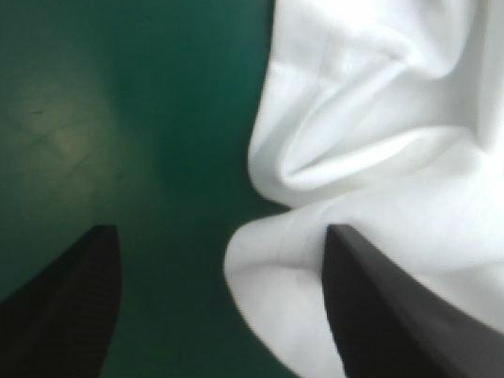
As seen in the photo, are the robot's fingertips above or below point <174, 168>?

below

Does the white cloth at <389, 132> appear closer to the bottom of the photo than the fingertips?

no

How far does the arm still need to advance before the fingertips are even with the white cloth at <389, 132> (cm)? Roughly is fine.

3

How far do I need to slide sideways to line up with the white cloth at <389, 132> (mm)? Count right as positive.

49

